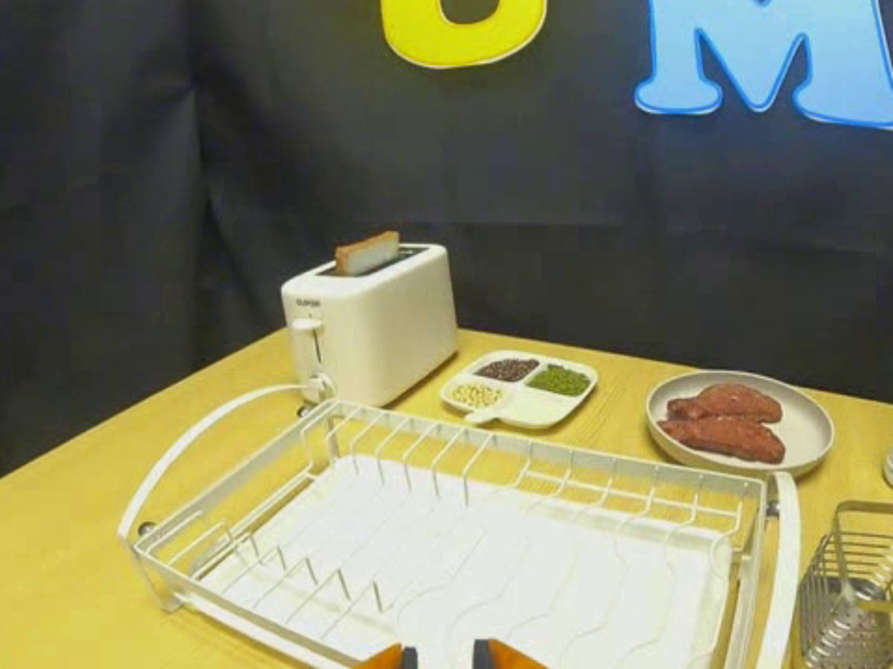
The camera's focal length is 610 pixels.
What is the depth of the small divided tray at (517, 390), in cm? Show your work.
Real span ≈ 16.8 cm
Edges: (447, 382), (587, 398)
Span in the image = √((587 − 447)² + (398 − 382)²) = 141 px
Depth = focal length × real span / span in the image = 610 × 16.8 / 141 = 72.7 cm
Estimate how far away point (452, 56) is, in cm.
74.1
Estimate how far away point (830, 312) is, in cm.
64.3
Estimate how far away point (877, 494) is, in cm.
46.2
